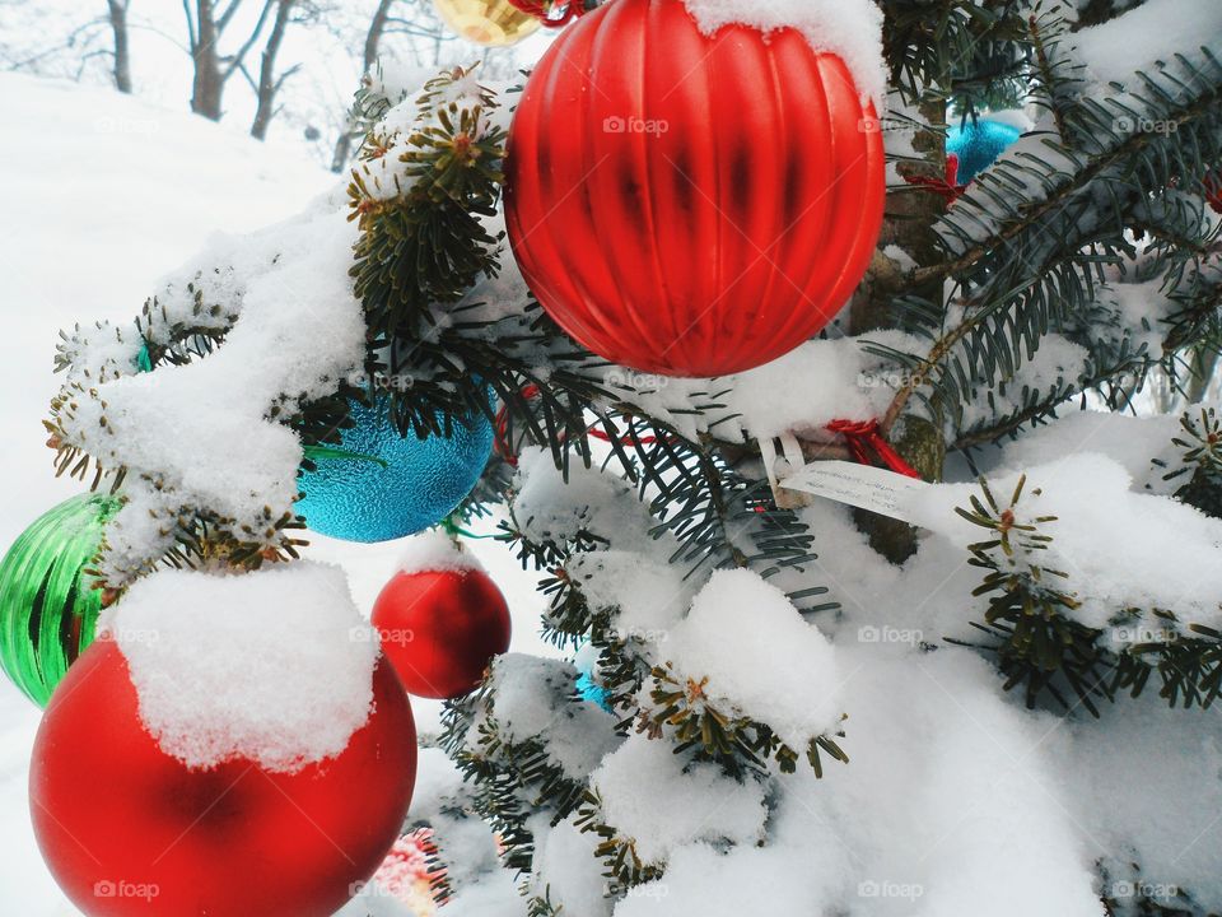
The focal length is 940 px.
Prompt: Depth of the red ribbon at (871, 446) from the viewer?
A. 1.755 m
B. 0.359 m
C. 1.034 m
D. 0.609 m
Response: B

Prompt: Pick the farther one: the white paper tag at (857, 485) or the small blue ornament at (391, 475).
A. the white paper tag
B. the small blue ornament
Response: B

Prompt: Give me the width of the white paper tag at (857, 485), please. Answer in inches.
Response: 0.5 in

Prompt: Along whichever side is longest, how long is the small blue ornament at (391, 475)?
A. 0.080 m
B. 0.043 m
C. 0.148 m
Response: A

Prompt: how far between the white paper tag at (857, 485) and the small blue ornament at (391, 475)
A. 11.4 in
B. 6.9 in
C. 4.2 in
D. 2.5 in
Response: B

